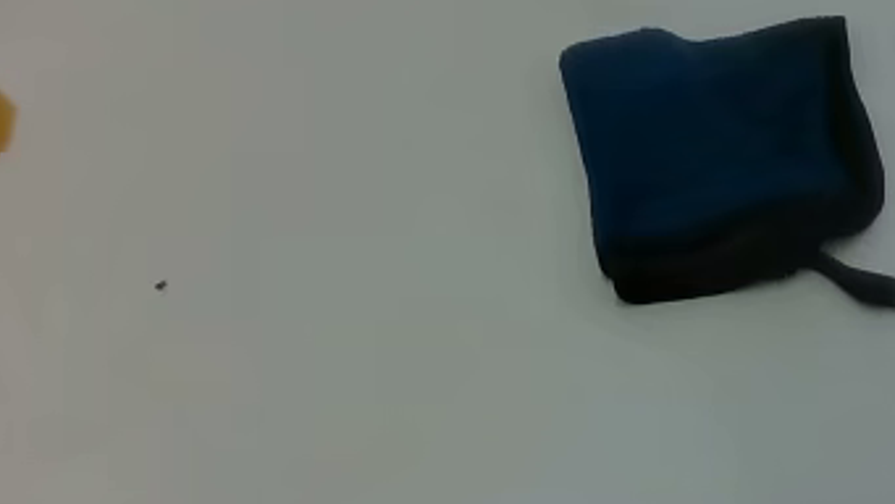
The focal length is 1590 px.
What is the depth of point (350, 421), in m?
0.548
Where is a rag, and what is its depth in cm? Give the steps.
Location: (717, 153)
Edge pixels: (591, 204), (875, 148)
Apparent size = sqrt((875 - 591)^2 + (204 - 148)^2) = 289 px
Actual size: about 10.5 cm
Distance from the camera = focal length * actual size / apparent size = 1590 * 10.5 / 289 = 57.8 cm
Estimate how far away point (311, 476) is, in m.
0.538
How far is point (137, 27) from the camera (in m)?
0.650
